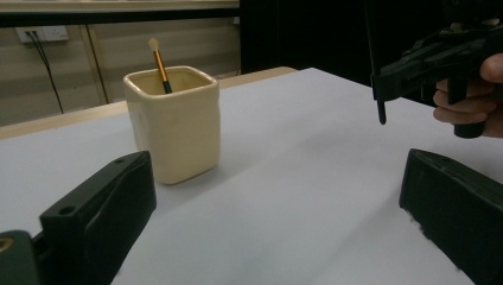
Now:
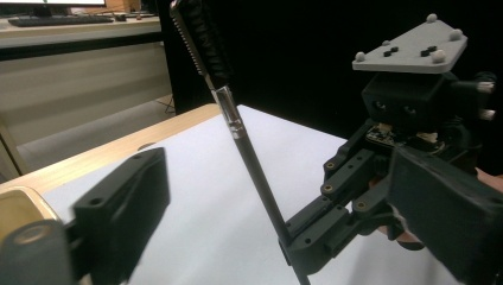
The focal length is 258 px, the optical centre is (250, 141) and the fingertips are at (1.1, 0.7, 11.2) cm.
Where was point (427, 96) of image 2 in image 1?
out of view
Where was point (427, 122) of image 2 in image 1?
[491, 9]
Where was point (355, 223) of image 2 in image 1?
[425, 69]
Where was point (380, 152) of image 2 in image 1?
[449, 43]
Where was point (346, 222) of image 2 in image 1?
[419, 69]
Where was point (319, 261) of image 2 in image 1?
[396, 92]
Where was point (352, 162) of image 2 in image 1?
[426, 47]
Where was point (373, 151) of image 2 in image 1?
[443, 42]
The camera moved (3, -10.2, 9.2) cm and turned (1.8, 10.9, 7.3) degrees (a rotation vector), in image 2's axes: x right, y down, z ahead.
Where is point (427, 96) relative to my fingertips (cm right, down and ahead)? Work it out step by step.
Same point in image 1: out of view, so can't triangulate
Depth by eye: about 14.0 cm
Right of the camera = (x - centre x) * depth / focal length = (427 - 250) * 14.0 / 258 = 9.6 cm
Down from the camera = (y - centre y) * depth / focal length = (96 - 141) * 14.0 / 258 = -2.4 cm
From the fingertips = (right, down, depth) - fingertips = (9.6, -2.4, 14.0) - (1.1, 0.7, 11.2) = (8.5, -3.1, 2.8) cm
Would closing now pinch that exact spot? no
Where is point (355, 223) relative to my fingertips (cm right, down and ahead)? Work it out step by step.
Same point in image 1: (425, 69)
Lens distortion: small
Without the rotation = (425, 69) rotated by (-1.8, -10.9, -7.3) degrees = (351, 68)
Disparity in y = 68 - 223 = -155 px
Pixels from centre = 68 - 141 = -73 px
Depth = (focal length * move down - pixels from centre * move ahead) / disparity = (258 * (-10.2) - (-73) * 9.2) / (-155) = (-2631.6 - (-671.6)) / (-155) = -1960 / (-155) = 12.6 cm
Right of the camera = (x - centre x) * depth / focal length = (355 - 250) * 12.6 / 258 = 5.1 cm
Down from the camera = (y - centre y) * depth / focal length = (223 - 141) * 12.6 / 258 = 4.0 cm
From the fingertips = (right, down, depth) - fingertips = (5.1, 4.0, 12.6) - (1.1, 0.7, 11.2) = (4.0, 3.3, 1.4) cm
Would closing now pinch that exact spot? no
